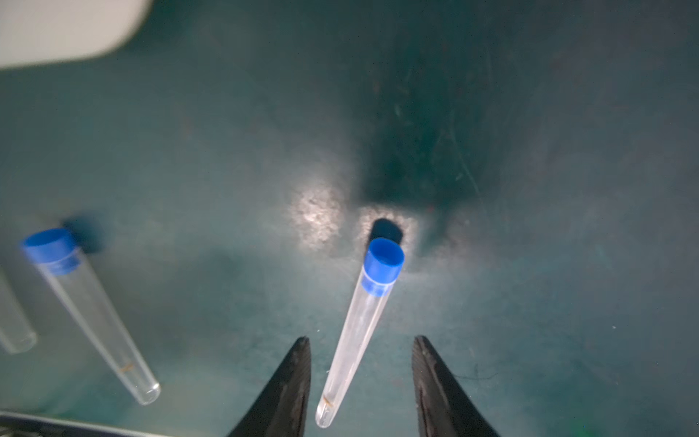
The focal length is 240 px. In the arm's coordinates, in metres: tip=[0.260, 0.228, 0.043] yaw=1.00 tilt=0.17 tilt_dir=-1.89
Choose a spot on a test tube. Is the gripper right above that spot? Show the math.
Test tube: at (384, 258)
Where the gripper would land: (368, 294)
Error right in the image ≈ 0.007 m
Error up in the image ≈ 0.025 m
Image right, in the arm's axes = (cos(yaw), sin(yaw)) = (cos(1.00), sin(1.00)) = (0.540, 0.841)
Image up, in the arm's axes = (-sin(yaw), cos(yaw)) = (-0.841, 0.540)
Move = error right × image right + error up × image up = 0.007 × (0.540, 0.841) + 0.025 × (-0.841, 0.540) = (-0.017, 0.019) m
Target = tip + move = (0.260, 0.228) + (-0.017, 0.019) = (0.243, 0.247) m
Distance to move = √((-0.017)² + 0.019²) = 0.025 m
Lined up (within 0.02 m)? 0.025 ≥ 0.02, so no
